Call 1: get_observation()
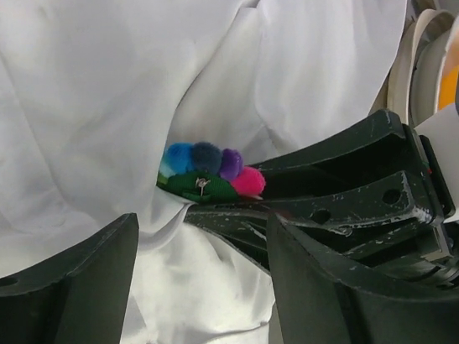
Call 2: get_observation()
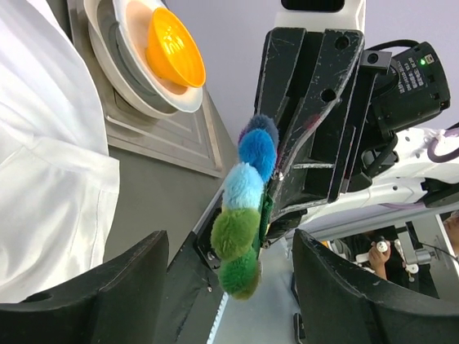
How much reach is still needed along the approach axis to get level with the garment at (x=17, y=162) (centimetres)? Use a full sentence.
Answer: The along-axis distance from the fingertips to the garment at (x=17, y=162) works out to 10.9 cm.
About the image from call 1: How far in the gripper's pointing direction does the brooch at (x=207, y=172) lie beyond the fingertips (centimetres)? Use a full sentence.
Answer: For the fingertips to be even with the brooch at (x=207, y=172), the arm must advance 3.6 cm.
